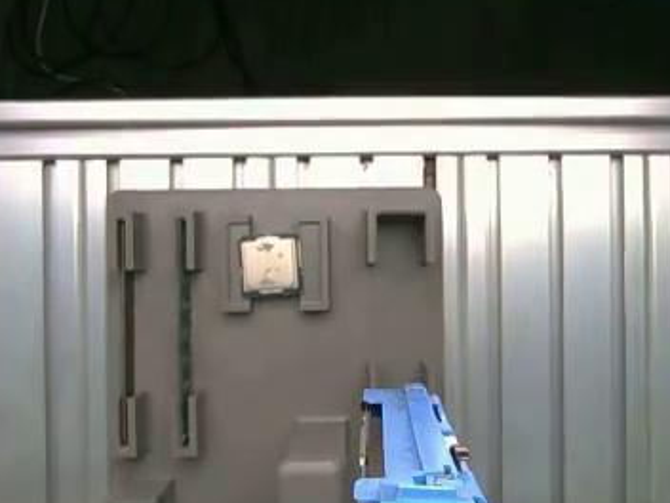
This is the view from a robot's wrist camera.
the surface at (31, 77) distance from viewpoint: 131.3 cm
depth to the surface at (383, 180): 46.9 cm
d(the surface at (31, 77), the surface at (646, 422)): 118.1 cm
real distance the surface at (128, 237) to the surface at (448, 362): 20.7 cm
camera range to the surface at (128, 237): 44.8 cm
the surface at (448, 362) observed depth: 46.8 cm
